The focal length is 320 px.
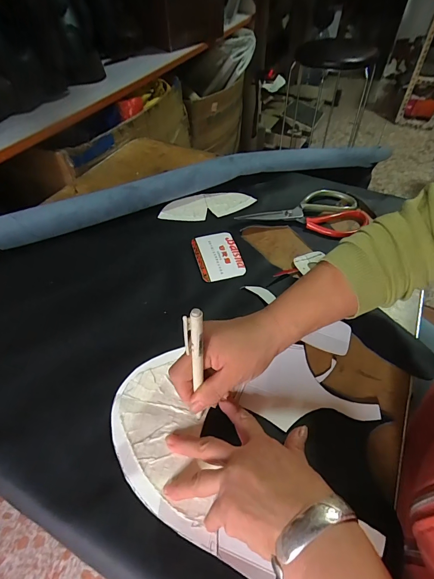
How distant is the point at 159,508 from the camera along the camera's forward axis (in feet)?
0.872

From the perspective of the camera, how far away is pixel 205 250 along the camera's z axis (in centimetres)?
45.9

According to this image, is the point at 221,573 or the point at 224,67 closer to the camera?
the point at 221,573

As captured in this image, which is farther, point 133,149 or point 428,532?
point 133,149

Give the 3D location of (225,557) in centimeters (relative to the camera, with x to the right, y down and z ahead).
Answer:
(0.7, 20.7, 24.5)

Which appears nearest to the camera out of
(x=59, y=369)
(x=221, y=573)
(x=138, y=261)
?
(x=221, y=573)

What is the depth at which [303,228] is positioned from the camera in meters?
0.495

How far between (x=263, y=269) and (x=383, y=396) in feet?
0.688

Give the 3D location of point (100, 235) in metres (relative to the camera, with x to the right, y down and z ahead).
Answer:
(-0.179, -0.083, 0.489)

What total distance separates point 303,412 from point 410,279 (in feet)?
0.536

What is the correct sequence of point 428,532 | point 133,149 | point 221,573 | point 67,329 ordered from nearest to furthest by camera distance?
point 428,532 < point 221,573 < point 67,329 < point 133,149

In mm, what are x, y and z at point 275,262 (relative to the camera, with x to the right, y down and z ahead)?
(84, -39, 454)

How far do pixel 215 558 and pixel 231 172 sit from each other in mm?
506

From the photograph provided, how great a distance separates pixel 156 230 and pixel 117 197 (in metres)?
0.075

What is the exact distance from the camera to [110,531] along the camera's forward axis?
0.255 metres

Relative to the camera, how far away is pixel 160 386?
331 millimetres

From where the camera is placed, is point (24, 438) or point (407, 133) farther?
point (407, 133)

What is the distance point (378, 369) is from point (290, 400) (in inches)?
4.23

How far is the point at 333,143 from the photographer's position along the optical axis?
1.853m

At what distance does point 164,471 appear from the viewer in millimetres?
284

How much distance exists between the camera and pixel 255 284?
420 mm

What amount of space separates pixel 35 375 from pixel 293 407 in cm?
27.6

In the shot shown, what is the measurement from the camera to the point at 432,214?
28.4 cm
